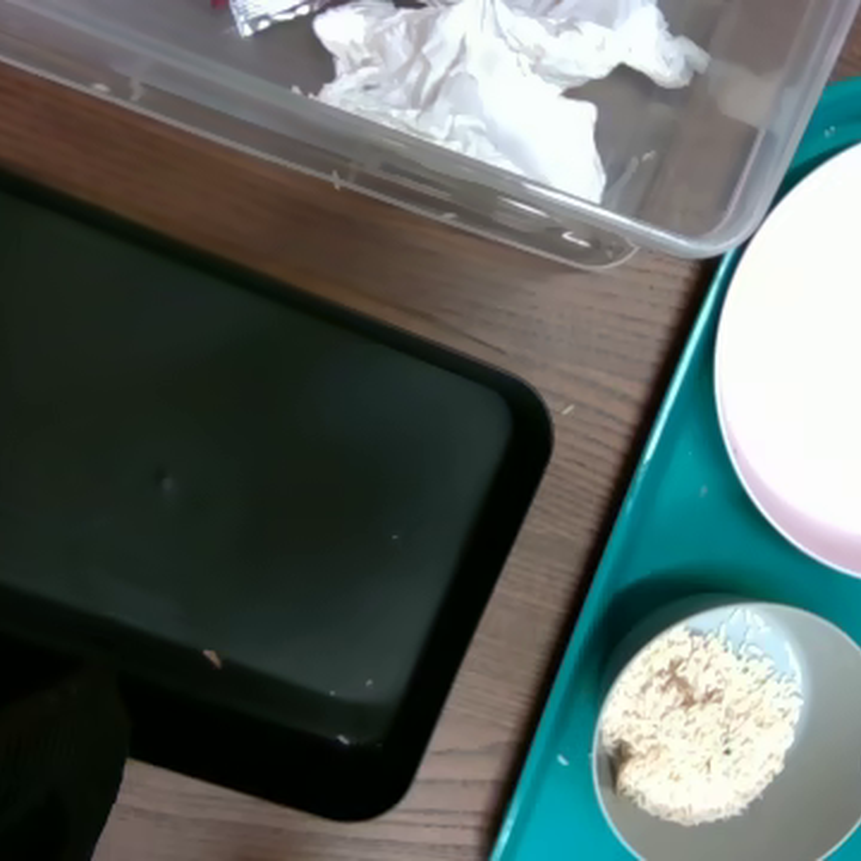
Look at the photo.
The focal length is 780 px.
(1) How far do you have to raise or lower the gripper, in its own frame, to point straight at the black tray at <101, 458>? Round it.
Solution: Down by 0.07 m
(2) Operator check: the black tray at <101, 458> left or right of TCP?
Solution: Left
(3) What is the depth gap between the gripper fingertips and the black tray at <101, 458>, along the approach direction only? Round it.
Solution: 0.20 m
